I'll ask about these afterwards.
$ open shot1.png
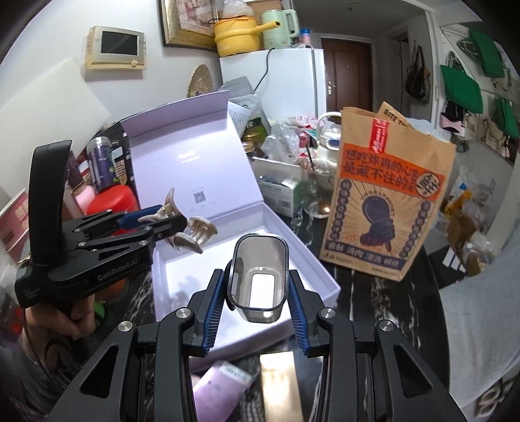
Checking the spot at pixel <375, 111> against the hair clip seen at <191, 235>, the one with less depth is the hair clip seen at <191, 235>.
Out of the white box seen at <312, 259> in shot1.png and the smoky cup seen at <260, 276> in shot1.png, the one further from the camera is the white box.
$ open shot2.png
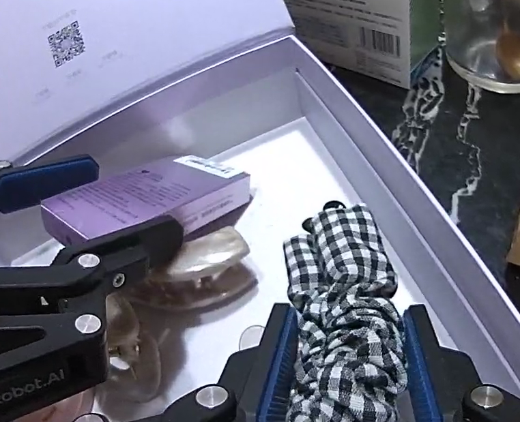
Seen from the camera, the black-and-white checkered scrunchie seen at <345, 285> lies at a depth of 11 cm.
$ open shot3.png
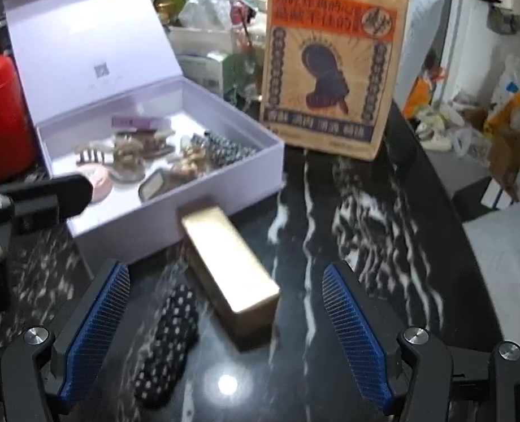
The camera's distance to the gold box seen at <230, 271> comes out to 25 cm.
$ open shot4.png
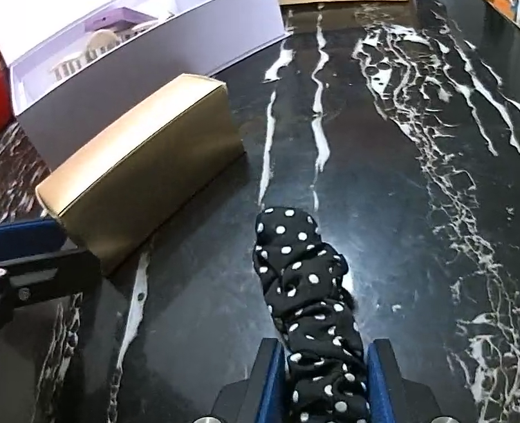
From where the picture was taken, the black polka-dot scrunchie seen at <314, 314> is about 12 cm away.
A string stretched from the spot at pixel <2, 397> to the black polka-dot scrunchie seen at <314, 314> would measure 17 cm.
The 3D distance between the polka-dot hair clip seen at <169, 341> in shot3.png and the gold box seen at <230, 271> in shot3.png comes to 7 cm.
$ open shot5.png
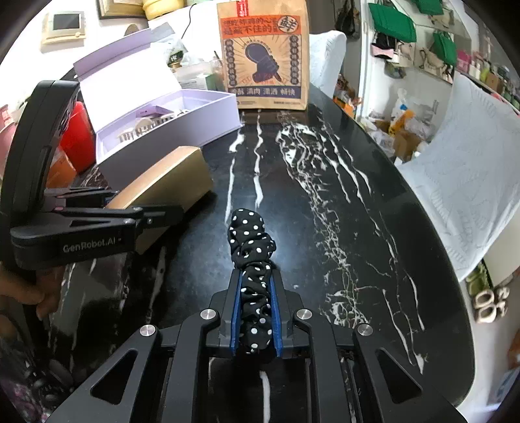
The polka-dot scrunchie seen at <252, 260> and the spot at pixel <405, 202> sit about 18 cm from each other.
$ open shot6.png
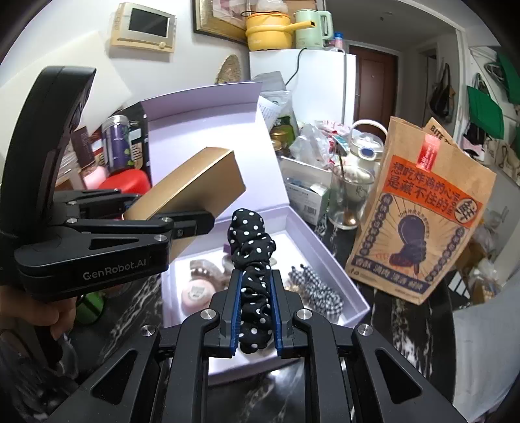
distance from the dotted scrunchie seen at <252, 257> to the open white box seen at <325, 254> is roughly 18 cm
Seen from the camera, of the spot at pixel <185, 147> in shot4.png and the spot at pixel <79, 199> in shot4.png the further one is the spot at pixel <185, 147> in shot4.png.
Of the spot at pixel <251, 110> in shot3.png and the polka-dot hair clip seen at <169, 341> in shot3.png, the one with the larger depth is the spot at pixel <251, 110> in shot3.png.
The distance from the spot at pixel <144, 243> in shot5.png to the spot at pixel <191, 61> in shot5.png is 55 cm.
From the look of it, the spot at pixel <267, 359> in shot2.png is 9 cm from the camera.
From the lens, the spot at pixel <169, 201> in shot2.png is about 17 cm away.
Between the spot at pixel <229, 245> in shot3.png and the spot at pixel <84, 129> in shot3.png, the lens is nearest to the spot at pixel <229, 245> in shot3.png.
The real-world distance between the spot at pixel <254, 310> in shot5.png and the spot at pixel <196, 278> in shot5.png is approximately 7 cm.
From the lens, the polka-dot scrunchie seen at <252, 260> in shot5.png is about 11 cm away.
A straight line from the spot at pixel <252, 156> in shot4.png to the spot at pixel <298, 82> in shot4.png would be 8 cm long.
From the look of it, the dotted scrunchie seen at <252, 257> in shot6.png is 12 cm from the camera.
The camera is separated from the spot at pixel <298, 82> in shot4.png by 26 cm.
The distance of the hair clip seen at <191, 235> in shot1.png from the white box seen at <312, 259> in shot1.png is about 17 cm.
